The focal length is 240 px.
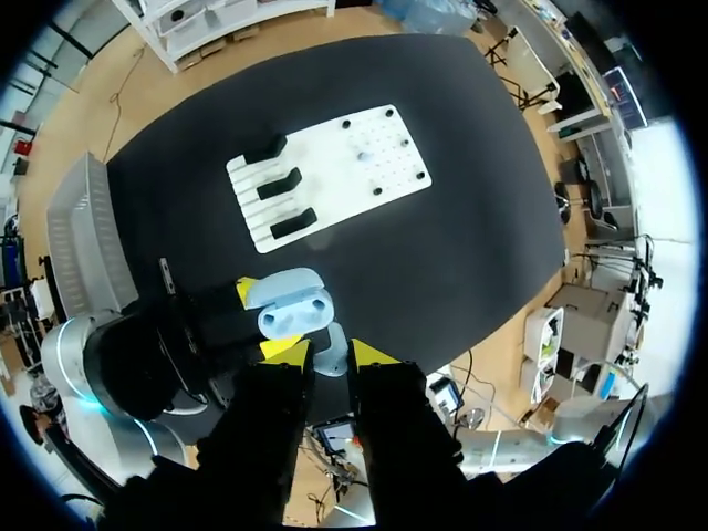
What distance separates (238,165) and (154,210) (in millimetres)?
178

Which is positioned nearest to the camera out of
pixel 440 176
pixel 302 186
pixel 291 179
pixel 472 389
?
pixel 291 179

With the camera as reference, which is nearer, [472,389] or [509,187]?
[509,187]

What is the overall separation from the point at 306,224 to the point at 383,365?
0.244 meters

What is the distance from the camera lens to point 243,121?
0.315m

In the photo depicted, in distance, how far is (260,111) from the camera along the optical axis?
31.6 centimetres

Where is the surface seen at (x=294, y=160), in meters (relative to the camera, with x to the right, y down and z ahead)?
(-0.067, -0.145, 0.325)

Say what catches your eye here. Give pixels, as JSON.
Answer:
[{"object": "earbud", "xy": [329, 358]}]

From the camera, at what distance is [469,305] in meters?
0.385

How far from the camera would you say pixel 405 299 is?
369 millimetres

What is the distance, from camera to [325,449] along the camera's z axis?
30.54 inches

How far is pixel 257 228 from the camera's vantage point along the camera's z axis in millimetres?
326

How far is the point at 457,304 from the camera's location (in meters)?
0.382

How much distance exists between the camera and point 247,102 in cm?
31.2

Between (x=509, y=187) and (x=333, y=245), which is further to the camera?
(x=509, y=187)

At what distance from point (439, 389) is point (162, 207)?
1.120m

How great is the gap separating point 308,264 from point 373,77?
0.355 meters

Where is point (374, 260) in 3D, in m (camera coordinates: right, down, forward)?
(0.054, 0.004, 0.358)
